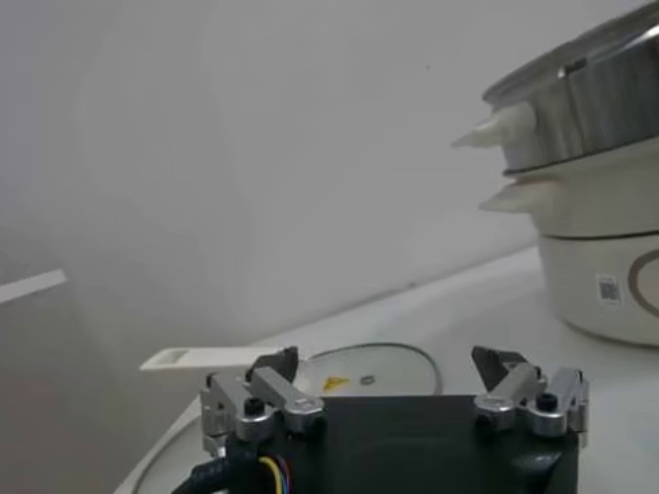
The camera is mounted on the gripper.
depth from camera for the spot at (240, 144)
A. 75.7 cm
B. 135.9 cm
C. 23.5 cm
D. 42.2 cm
A
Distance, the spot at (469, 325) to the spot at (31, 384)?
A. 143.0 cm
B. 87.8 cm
B
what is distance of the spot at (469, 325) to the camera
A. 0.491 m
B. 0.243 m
A
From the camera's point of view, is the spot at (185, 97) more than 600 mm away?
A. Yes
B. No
A
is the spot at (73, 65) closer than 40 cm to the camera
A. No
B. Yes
A
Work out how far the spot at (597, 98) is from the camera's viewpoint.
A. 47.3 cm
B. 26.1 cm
B
